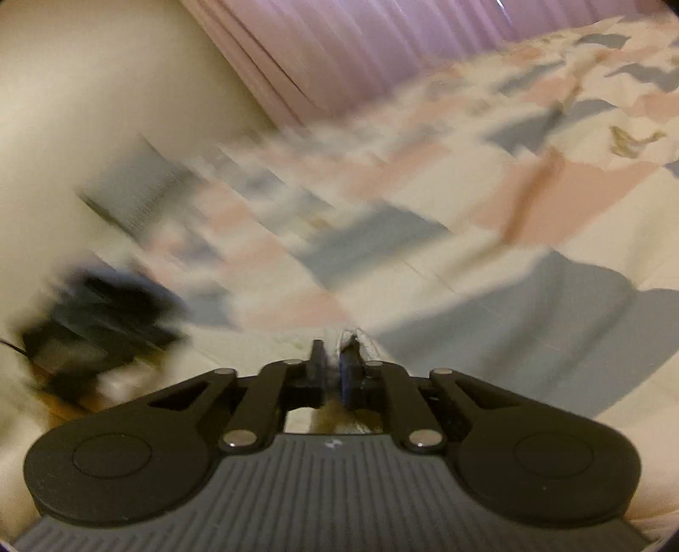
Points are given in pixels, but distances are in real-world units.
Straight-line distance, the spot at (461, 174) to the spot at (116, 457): 33.4 cm.
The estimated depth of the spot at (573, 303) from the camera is 14.4 cm.
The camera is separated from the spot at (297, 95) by 162.5 cm.
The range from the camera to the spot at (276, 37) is 137.4 cm.
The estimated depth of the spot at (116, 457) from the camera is 4.2 cm.
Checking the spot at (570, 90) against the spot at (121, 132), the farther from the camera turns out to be the spot at (121, 132).
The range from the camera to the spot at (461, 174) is 29.5 cm.
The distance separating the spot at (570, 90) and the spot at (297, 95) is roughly 163.8 cm.
